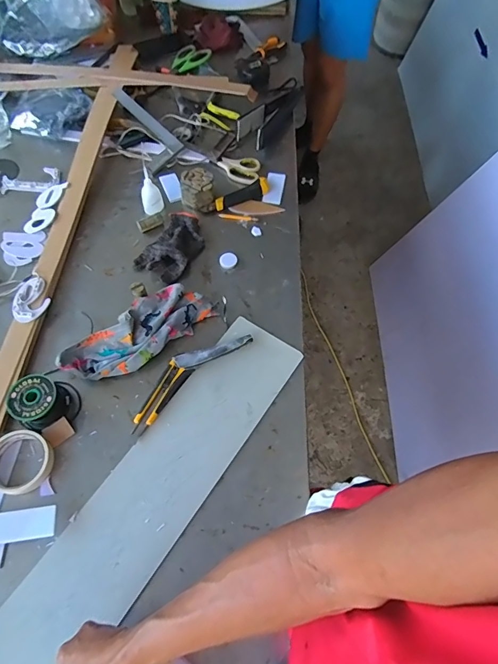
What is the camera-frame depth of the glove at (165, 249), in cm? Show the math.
Edge pixels: (187, 213), (139, 271)
Actual size parallel to the image plane ≈ 15.1 cm
Size in pixels = √((187 − 139)² + (271 − 213)²) = 75 px
Focal length ≈ 410 px
Depth = focal length × actual size / size in pixels = 410 × 15.1 / 75 = 82.5 cm
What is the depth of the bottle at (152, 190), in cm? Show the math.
Edge pixels: (142, 161), (156, 214)
Actual size parallel to the image plane ≈ 11.1 cm
Size in pixels = √((156 − 142)² + (214 − 161)²) = 55 px
Depth = focal length × actual size / size in pixels = 410 × 11.1 / 55 = 82.7 cm
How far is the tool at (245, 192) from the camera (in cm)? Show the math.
Edge pixels: (216, 210), (268, 185)
Actual size parallel to the image plane ≈ 12.7 cm
Size in pixels = √((268 − 216)² + (210 − 185)²) = 58 px
Depth = focal length × actual size / size in pixels = 410 × 12.7 / 58 = 89.8 cm
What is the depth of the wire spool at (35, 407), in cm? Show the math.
Edge pixels: (6, 403), (72, 403)
Actual size parallel to the image plane ≈ 10.3 cm
Size in pixels = 72 − 6 = 66 px
Depth = focal length × actual size / size in pixels = 410 × 10.3 / 66 = 64.0 cm
